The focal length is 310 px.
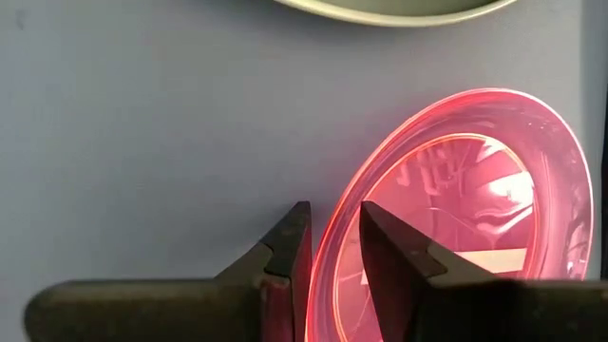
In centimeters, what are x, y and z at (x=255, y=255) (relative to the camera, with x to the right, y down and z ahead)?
(-1.0, 1.8, 6.9)

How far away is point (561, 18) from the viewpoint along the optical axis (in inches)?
5.85

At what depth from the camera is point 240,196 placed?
0.101 meters

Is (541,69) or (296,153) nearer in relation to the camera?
(296,153)

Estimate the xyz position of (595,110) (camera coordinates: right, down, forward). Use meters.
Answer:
(0.165, -0.034, 0.171)

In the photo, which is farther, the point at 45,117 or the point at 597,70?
the point at 597,70

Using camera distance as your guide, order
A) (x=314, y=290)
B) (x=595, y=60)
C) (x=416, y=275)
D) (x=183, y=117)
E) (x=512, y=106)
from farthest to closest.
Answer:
(x=595, y=60)
(x=512, y=106)
(x=314, y=290)
(x=183, y=117)
(x=416, y=275)

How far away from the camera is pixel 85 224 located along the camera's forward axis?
0.278ft

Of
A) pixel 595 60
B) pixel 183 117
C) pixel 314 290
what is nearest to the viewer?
pixel 183 117

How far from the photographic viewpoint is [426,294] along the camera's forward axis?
6.0 cm

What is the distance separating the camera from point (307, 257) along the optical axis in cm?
8.8

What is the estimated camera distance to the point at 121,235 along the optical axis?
0.089 meters

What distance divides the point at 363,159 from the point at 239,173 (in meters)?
0.046

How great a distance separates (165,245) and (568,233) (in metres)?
0.204

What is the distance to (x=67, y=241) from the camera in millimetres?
84

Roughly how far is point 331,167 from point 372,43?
0.047 meters

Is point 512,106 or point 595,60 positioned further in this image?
point 595,60

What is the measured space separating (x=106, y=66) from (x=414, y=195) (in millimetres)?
114

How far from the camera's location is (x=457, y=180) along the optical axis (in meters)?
0.134

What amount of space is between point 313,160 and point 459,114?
0.226 ft

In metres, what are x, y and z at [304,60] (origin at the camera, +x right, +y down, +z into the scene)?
(0.002, -0.037, 0.102)

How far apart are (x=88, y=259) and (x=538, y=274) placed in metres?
0.204

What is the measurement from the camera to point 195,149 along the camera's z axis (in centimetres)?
9.3
